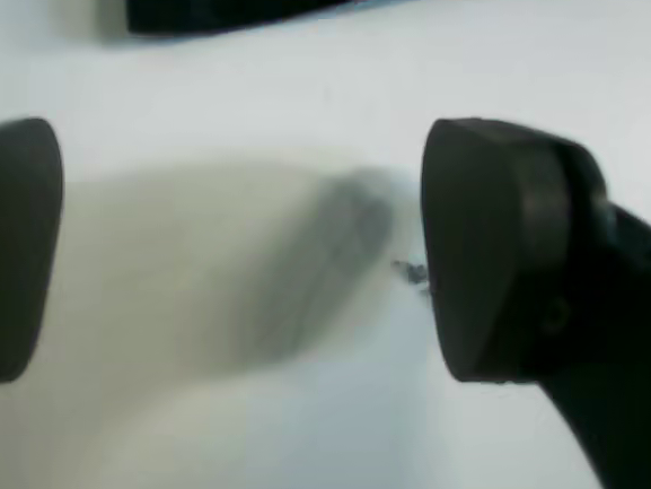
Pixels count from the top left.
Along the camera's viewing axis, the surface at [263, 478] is 121 mm out.
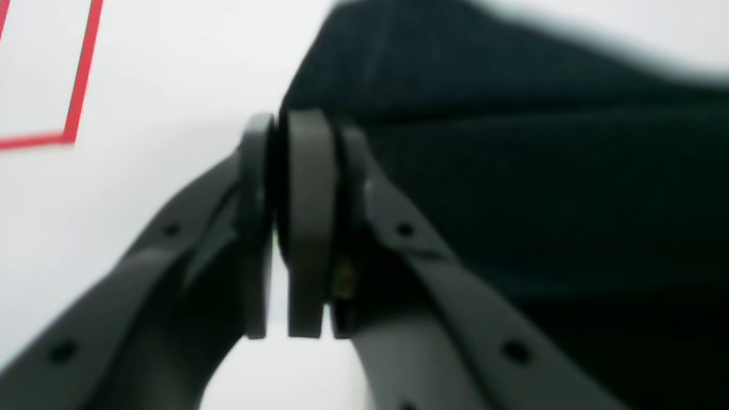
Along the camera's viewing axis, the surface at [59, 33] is 310 mm out.
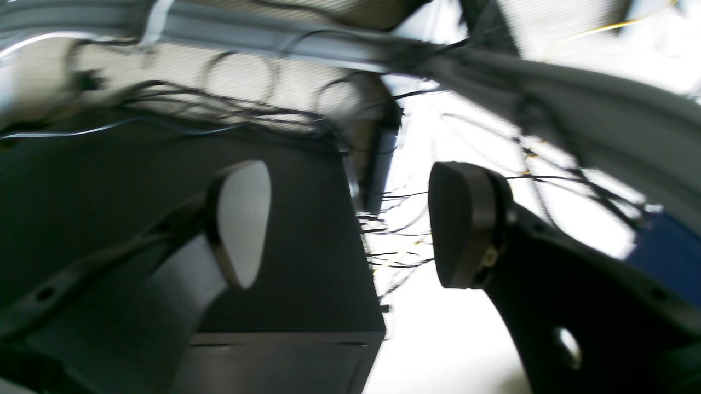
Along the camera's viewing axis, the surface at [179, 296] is 71 mm out.
